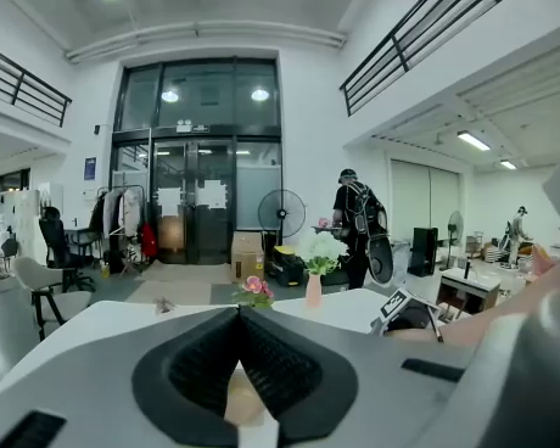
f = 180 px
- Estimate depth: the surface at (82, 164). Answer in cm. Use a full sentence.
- The distance from the camera to the surface at (82, 164) is 235.8 centimetres.
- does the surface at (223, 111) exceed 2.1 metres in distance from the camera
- Yes
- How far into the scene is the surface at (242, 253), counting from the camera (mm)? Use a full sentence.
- Measured from the camera, the surface at (242, 253) is 2872 millimetres away.
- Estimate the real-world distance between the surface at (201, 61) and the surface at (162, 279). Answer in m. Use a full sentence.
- Measured in 3D, the distance from the surface at (201, 61) to the surface at (162, 279) is 4.920 metres.
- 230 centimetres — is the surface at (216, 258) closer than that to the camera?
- No
